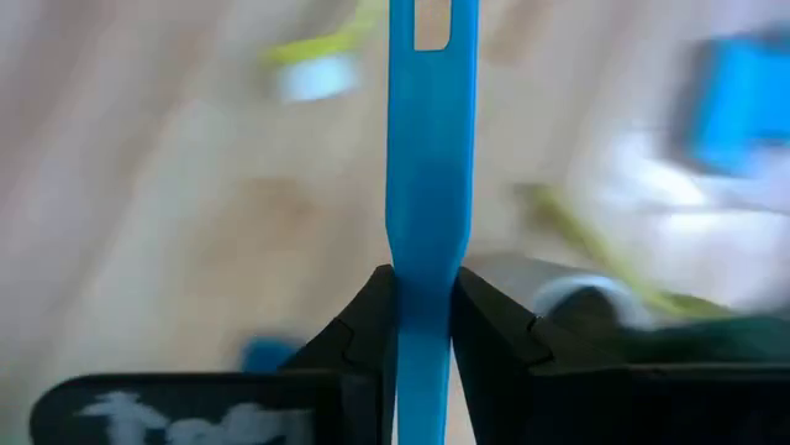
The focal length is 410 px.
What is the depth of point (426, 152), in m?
0.09
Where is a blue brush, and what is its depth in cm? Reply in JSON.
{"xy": [432, 74], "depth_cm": 8.4}
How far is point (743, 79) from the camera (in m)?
0.33
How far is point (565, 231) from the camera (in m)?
0.30
